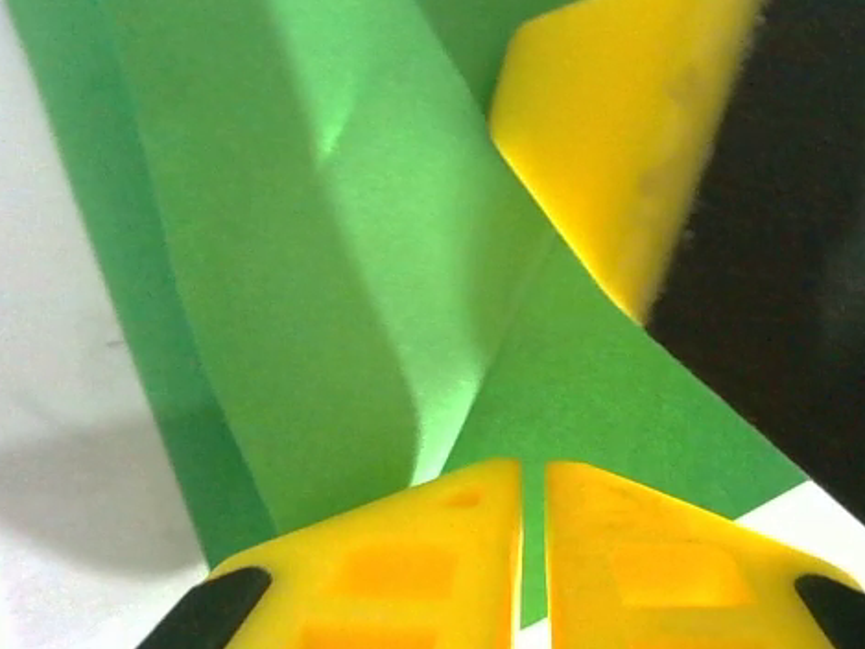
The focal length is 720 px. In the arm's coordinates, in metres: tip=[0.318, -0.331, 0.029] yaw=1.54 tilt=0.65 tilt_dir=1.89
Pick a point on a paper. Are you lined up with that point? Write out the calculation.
Paper: at (307, 166)
Going straight down, the gripper lands at: (473, 447)
Offset right in the picture ≈ -0.021 m
Offset up in the picture ≈ 0.043 m
Picture right, in the arm's axes = (cos(yaw), sin(yaw)) = (cos(1.54), sin(1.54)) = (0.031, 1.000)
Picture up, in the arm's axes = (-sin(yaw), cos(yaw)) = (-1.000, 0.031)
Move = offset right * picture right + offset up * picture up = -0.021 * (0.031, 1.000) + 0.043 * (-1.000, 0.031) = (-0.044, -0.020) m
Goal = tip + move = (0.318, -0.331) + (-0.044, -0.020) = (0.274, -0.351) m
Length of the move = sqrt((-0.044)^2 + (-0.020)^2) = 0.048 m
Lined up (within 0.02 m)? 0.048 >= 0.02, so no
